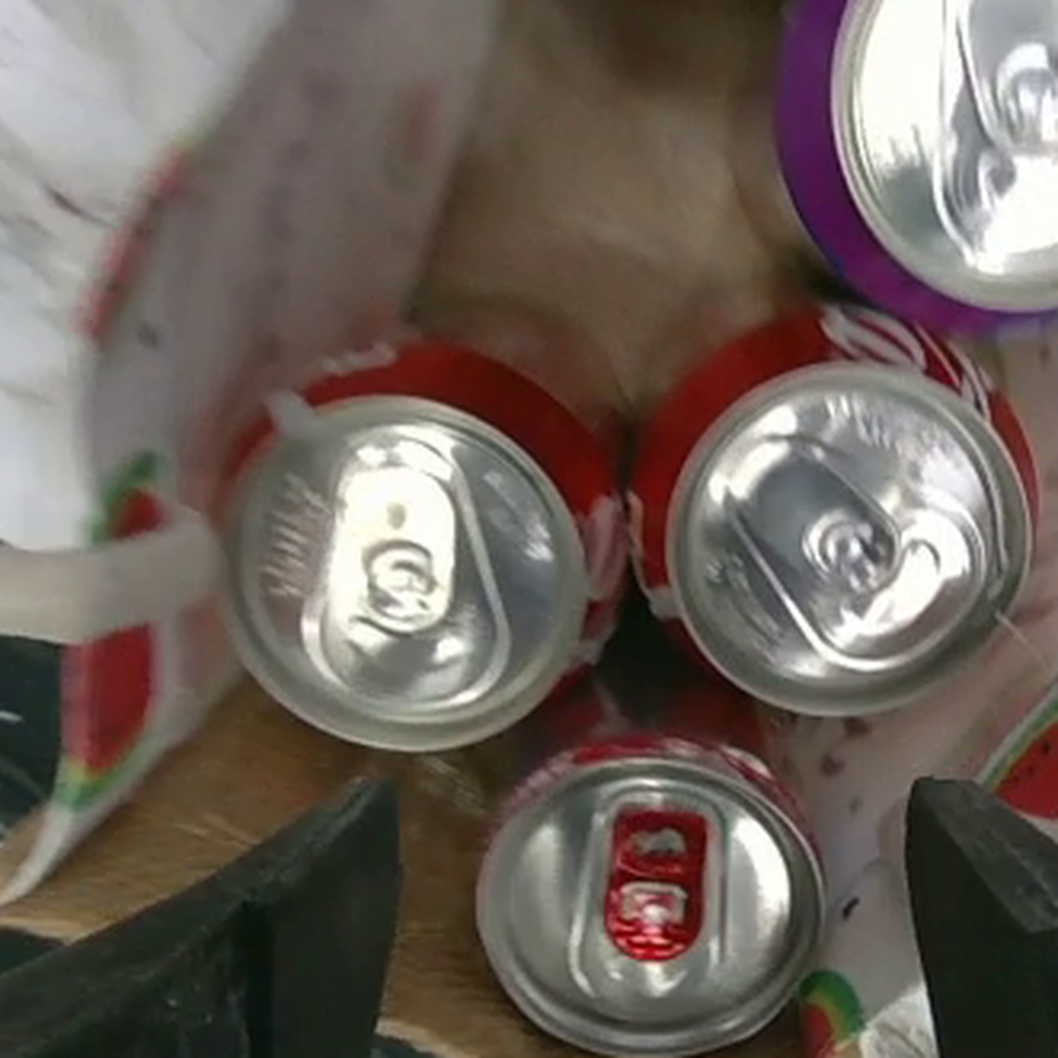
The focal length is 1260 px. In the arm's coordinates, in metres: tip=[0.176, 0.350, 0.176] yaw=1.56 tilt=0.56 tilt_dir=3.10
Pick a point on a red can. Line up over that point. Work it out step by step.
Red can: pixel (426, 497)
Where the gripper would land: (657, 638)
Offset right in the image ≈ -0.032 m
Offset up in the image ≈ 0.028 m
Image right, in the arm's axes = (cos(yaw), sin(yaw)) = (cos(1.56), sin(1.56)) = (0.011, 1.000)
Image up, in the arm's axes = (-sin(yaw), cos(yaw)) = (-1.000, 0.011)
Move = offset right * image right + offset up * image up = -0.032 * (0.011, 1.000) + 0.028 * (-1.000, 0.011) = (-0.028, -0.032) m
New position = tip + move = (0.176, 0.350) + (-0.028, -0.032) = (0.148, 0.318) m
Distance to move = sqrt((-0.028)^2 + (-0.032)^2) = 0.043 m
Already lined up (within 0.02 m)? 0.043 >= 0.02, so no
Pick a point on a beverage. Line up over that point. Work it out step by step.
Beverage: pixel (829, 493)
Where the gripper would land: (657, 638)
Offset right in the image ≈ 0.026 m
Offset up in the image ≈ 0.027 m
Image right, in the arm's axes = (cos(yaw), sin(yaw)) = (cos(1.56), sin(1.56)) = (0.011, 1.000)
Image up, in the arm's axes = (-sin(yaw), cos(yaw)) = (-1.000, 0.011)
Move = offset right * image right + offset up * image up = 0.026 * (0.011, 1.000) + 0.027 * (-1.000, 0.011) = (-0.027, 0.026) m
New position = tip + move = (0.176, 0.350) + (-0.027, 0.026) = (0.149, 0.376) m
Distance to move = sqrt((-0.027)^2 + 0.026^2) = 0.037 m
Already lined up (within 0.02 m)? 0.037 >= 0.02, so no
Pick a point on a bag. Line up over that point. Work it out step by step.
Bag: pixel (439, 94)
Where the gripper would land: (657, 638)
Offset right in the image ≈ -0.041 m
Offset up in the image ≈ 0.089 m
Image right, in the arm's axes = (cos(yaw), sin(yaw)) = (cos(1.56), sin(1.56)) = (0.011, 1.000)
Image up, in the arm's axes = (-sin(yaw), cos(yaw)) = (-1.000, 0.011)
Move = offset right * image right + offset up * image up = -0.041 * (0.011, 1.000) + 0.089 * (-1.000, 0.011) = (-0.089, -0.040) m
New position = tip + move = (0.176, 0.350) + (-0.089, -0.040) = (0.087, 0.310) m
Distance to move = sqrt((-0.089)^2 + (-0.040)^2) = 0.098 m
Already lined up (within 0.02 m)? 0.098 >= 0.02, so no
